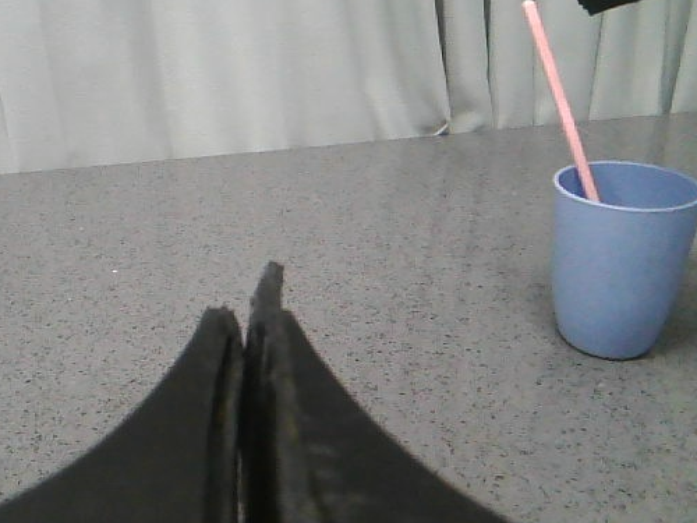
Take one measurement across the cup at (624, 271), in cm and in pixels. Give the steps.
Actual size ≈ 12.0 cm
Opposite edges: (623, 359), (627, 162)
Size in the image = √((627 − 623)² + (359 − 162)²) = 197 px
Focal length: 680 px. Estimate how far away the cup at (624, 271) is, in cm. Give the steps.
Distance = focal length × actual size / size in the image = 680 × 12.0 / 197 = 41.4 cm
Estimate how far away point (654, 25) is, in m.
0.83
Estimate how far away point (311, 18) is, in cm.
77.6
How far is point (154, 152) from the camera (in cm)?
82.9
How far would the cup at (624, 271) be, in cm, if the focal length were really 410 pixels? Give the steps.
Distance = focal length × actual size / size in the image = 410 × 12.0 / 197 = 25.0 cm
